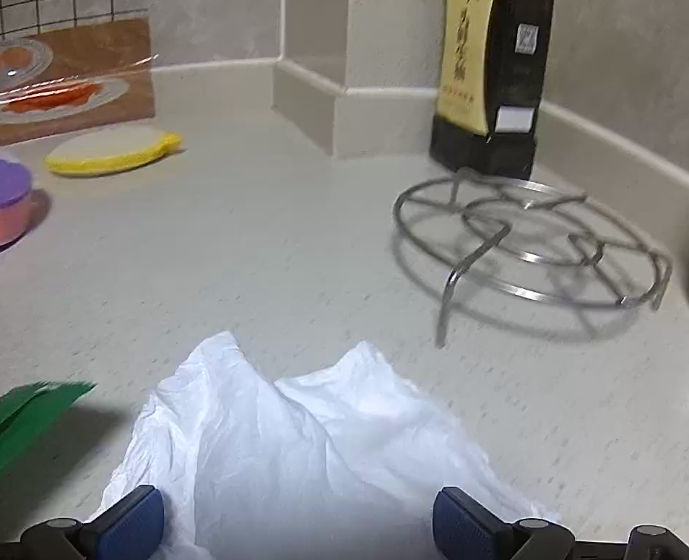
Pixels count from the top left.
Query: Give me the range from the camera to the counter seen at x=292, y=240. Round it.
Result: 12 inches
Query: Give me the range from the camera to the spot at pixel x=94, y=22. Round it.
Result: 19 inches
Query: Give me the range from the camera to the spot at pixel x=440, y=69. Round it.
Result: 18 inches
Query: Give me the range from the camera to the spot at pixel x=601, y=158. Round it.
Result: 16 inches
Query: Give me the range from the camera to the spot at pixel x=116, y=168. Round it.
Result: 16 inches
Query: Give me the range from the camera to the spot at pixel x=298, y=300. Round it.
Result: 10 inches
